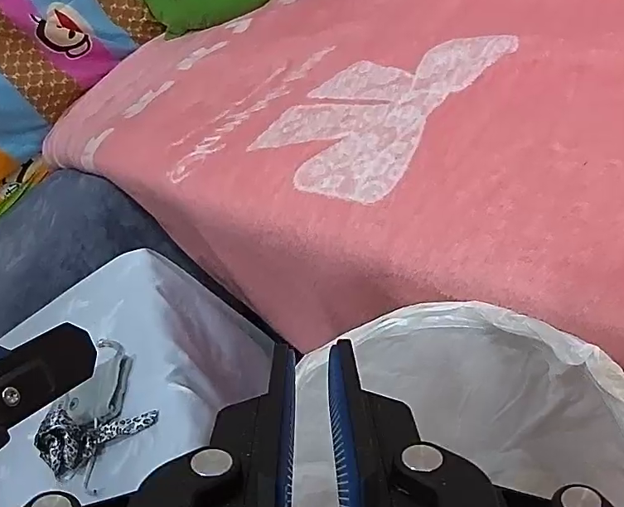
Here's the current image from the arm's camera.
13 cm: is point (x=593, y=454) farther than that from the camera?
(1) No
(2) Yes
(2)
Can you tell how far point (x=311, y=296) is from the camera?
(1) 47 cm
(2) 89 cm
(1)
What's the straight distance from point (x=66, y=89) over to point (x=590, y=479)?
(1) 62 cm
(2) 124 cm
(2)
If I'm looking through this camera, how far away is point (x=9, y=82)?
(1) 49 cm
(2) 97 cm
(2)
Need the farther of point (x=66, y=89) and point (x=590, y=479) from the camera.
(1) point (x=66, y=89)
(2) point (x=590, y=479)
(1)
